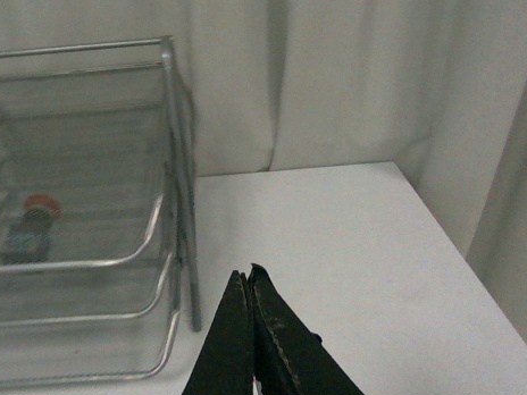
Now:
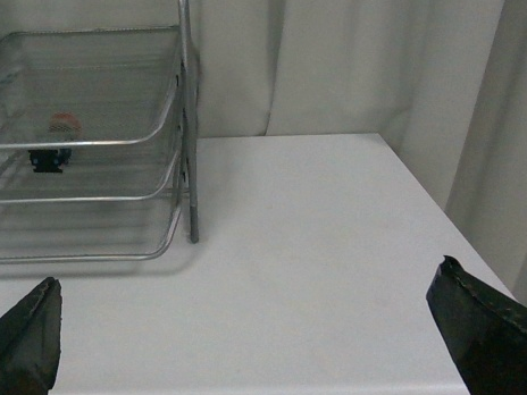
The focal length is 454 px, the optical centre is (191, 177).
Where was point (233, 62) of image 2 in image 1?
[231, 99]
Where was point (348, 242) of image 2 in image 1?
[369, 322]
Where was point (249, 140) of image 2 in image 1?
[252, 177]
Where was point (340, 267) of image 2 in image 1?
[362, 360]
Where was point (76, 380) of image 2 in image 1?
out of view
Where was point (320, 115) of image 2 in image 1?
[330, 147]
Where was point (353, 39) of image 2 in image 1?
[367, 68]
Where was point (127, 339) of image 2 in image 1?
out of view
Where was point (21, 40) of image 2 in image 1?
out of view
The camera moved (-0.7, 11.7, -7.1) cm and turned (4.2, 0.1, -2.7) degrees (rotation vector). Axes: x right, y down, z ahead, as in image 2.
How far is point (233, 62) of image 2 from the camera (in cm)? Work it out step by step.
Match in image 1: (231, 99)
Lens distortion: small
Corrected for the turn = (231, 99) rotated by (-4.2, -0.1, 2.7) degrees = (233, 135)
Parallax in y = 135 - 62 = 73 px
Pixels from centre = 135 - 177 = -42 px
Depth = (focal length * move down - pixels from centre * move ahead) / parallax = (454 * 11.7 - (-42) * (-7.1)) / 73 = (5311.8 - 298.2) / 73 = 5013.6 / 73 = 68.7 cm
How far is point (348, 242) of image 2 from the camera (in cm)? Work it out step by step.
Match in image 1: (369, 322)
Lens distortion: small
Corrected for the turn = (369, 322) rotated by (-4.2, -0.1, 2.7) degrees = (365, 368)
Parallax in y = 368 - 242 = 126 px
Pixels from centre = 368 - 177 = 191 px
Depth = (focal length * move down - pixels from centre * move ahead) / parallax = (454 * 11.7 - 191 * (-7.1)) / 126 = (5311.8 - (-1356.1)) / 126 = 6667.9 / 126 = 52.9 cm
